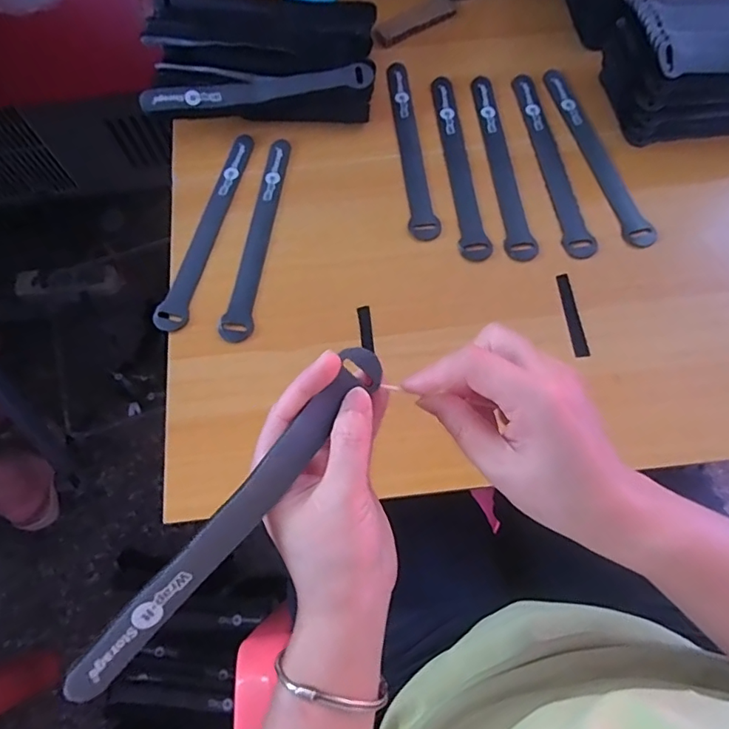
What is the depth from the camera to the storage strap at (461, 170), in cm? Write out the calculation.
Edge pixels: (434, 79), (479, 262)
Physical span parallel to the image plane ≈ 16.6 cm
Span in the image = √((479 - 434)² + (262 - 79)²) = 188 px
Focal length ≈ 510 px
Depth = focal length · physical span / span in the image = 510 · 16.6 / 188 = 45.0 cm
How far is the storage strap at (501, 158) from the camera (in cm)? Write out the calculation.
Edge pixels: (473, 80), (525, 262)
Physical span parallel to the image plane ≈ 16.6 cm
Span in the image = √((525 - 473)² + (262 - 80)²) = 189 px
Depth = focal length · physical span / span in the image = 510 · 16.6 / 189 = 44.8 cm
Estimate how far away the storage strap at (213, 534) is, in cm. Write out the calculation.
Edge pixels: (373, 353), (75, 703)
Physical span parallel to the image plane ≈ 22.0 cm
Span in the image = √((373 - 75)² + (703 - 353)²) = 460 px
Depth = focal length · physical span / span in the image = 510 · 22.0 / 460 = 24.4 cm
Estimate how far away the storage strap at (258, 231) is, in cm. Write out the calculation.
Edge pixels: (283, 140), (232, 342)
Physical span parallel to the image plane ≈ 17.7 cm
Span in the image = √((283 - 232)² + (342 - 140)²) = 208 px
Depth = focal length · physical span / span in the image = 510 · 17.7 / 208 = 43.4 cm
